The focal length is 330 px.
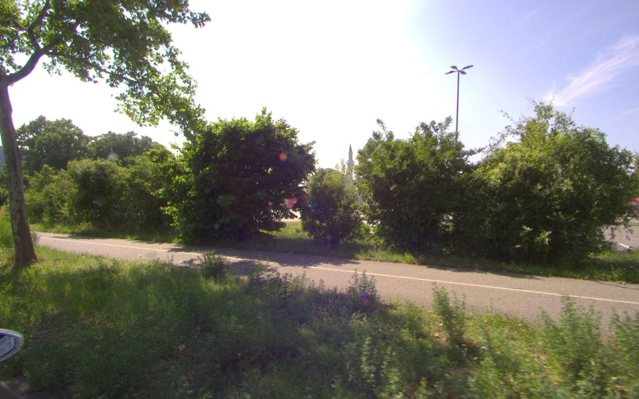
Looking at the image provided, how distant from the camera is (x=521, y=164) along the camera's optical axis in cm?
834

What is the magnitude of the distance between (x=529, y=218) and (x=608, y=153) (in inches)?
80.3

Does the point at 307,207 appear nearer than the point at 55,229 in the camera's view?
Yes

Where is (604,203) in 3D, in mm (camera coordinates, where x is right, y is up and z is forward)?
(6536, -88, 7651)

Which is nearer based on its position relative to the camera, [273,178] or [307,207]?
[307,207]

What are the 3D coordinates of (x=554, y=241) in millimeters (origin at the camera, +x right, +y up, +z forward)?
(5657, -979, 8022)

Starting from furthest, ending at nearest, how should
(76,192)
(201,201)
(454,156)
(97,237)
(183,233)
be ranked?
(76,192), (97,237), (183,233), (201,201), (454,156)

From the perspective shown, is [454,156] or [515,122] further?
[454,156]

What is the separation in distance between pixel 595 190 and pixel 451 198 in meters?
3.48

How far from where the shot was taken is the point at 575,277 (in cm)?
703

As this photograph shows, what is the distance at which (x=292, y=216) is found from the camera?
14668mm

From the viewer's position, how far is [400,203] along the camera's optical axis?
35.8ft

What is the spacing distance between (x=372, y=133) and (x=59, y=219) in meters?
22.9

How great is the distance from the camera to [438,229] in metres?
9.94

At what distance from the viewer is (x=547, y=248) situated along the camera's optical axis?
25.3 ft

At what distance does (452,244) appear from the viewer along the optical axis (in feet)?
34.6

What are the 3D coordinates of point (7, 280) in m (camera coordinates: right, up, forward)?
(-5.58, -1.40, 5.92)

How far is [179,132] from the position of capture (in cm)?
1191

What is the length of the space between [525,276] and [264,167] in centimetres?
1228

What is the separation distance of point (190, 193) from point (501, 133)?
10573 mm

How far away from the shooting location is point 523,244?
317 inches

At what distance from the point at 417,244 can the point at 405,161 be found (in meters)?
2.42

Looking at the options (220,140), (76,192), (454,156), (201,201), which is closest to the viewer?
(454,156)
